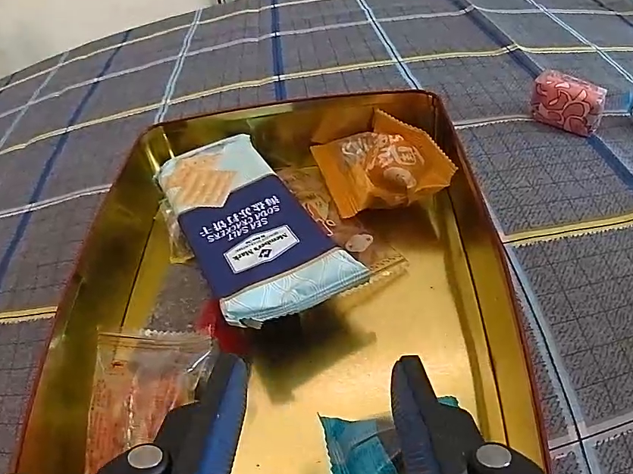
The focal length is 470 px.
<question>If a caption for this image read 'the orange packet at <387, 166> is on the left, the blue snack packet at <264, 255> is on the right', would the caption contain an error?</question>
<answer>yes</answer>
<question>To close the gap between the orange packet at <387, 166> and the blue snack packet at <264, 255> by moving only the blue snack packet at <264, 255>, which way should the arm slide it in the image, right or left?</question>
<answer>right</answer>
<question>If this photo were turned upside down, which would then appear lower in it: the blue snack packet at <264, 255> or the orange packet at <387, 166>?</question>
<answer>the orange packet</answer>
